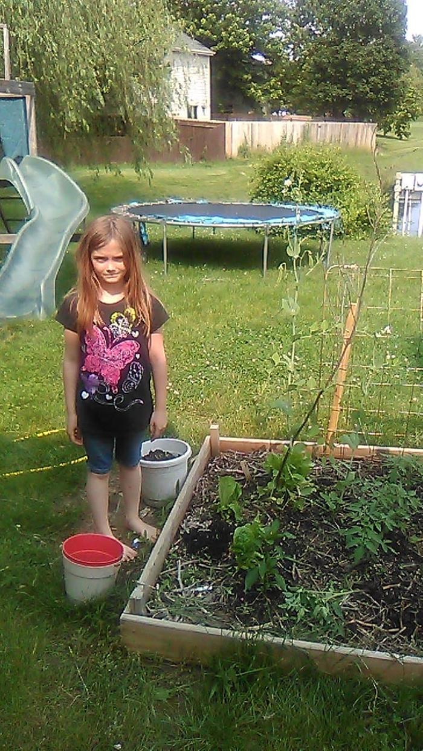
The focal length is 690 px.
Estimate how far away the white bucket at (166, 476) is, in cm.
318.2
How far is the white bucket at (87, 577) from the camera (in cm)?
246.7
